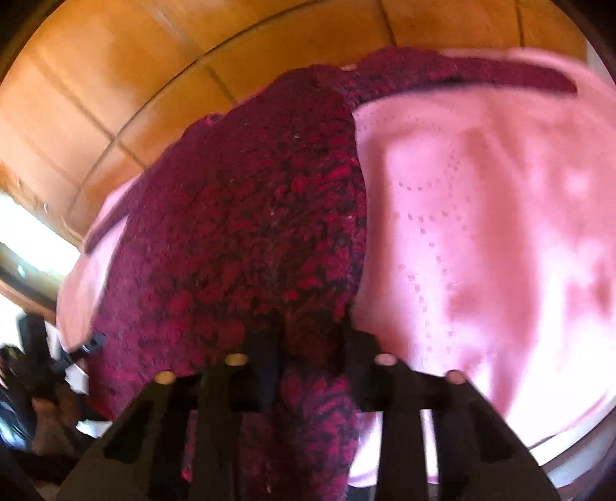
Of the spot at 348,300 and the spot at 321,59, nearest the camera position is the spot at 348,300.
From the look of it, the spot at 421,277 is 4.1 in from the camera.
Of the spot at 124,164 and the spot at 481,194, nearest the camera position is the spot at 481,194.
In this image, the depth of the spot at 207,305 is roughly 5.5 in.
The distance between the lens and the spot at 290,408 is 3.4 in.
The estimated distance from the spot at 421,277 to the spot at 290,408 is 3.4 in.
